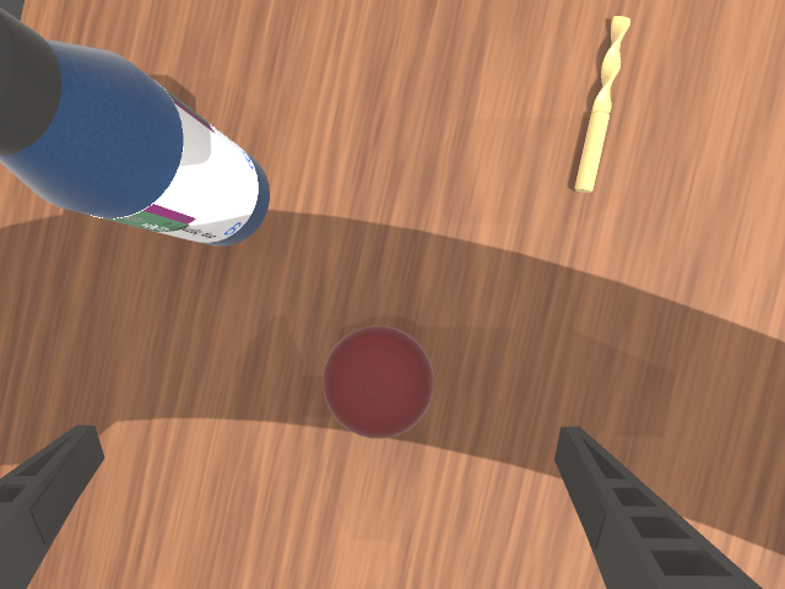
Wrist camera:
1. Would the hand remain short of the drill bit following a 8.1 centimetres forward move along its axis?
Yes.
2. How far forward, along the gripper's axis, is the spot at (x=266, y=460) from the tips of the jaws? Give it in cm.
9.2 centimetres.
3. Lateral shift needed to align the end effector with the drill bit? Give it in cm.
9.9 centimetres right.
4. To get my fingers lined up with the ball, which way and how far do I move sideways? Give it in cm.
1.1 centimetres right.
